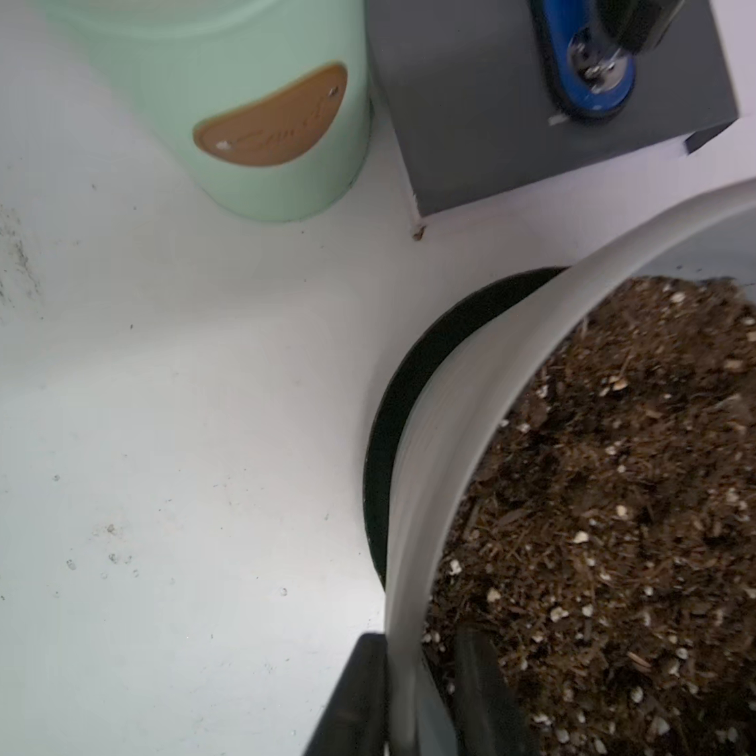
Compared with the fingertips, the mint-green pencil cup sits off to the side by 53 mm to the left.
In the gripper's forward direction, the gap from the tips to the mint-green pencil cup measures 95 mm.
